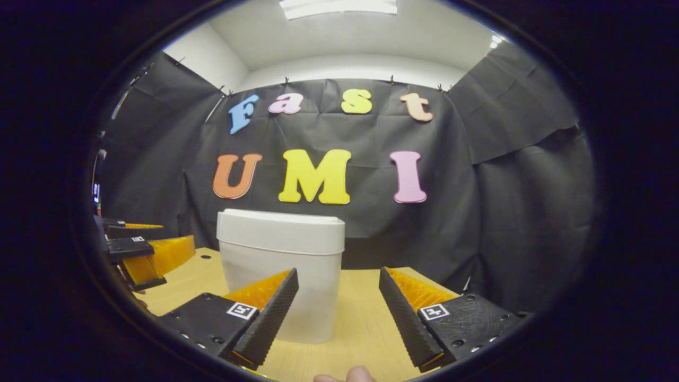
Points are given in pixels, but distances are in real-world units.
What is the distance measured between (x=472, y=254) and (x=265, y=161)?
1280 mm

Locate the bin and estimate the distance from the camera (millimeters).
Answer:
(280, 265), 204 millimeters

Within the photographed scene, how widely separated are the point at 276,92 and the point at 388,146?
3.075 feet

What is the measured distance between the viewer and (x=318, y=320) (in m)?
0.210

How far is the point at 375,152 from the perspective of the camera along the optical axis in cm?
81.5

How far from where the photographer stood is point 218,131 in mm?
869

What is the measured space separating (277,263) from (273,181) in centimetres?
67.3

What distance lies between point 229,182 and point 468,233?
4.391 ft

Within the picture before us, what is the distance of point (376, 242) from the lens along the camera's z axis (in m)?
0.725

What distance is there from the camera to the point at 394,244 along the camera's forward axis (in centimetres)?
72.6

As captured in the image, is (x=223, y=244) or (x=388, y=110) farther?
(x=388, y=110)

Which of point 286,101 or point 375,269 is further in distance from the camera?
point 286,101

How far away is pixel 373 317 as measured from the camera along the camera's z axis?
1.052ft

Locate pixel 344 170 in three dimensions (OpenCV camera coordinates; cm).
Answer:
(1.5, -14.3, 79.8)

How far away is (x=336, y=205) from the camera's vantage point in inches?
30.20

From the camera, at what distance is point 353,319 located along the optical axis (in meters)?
0.316

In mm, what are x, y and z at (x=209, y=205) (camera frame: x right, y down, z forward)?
(-765, 61, 758)

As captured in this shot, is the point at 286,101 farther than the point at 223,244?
Yes
